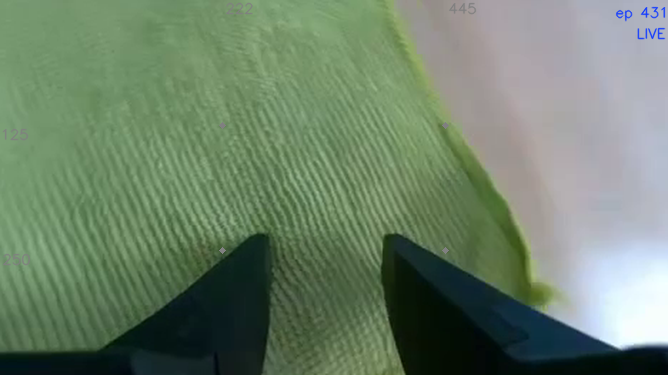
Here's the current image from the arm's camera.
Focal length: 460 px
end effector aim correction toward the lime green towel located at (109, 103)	Left 2.2 inches; up 1.2 inches
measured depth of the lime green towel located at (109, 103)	4.7 inches
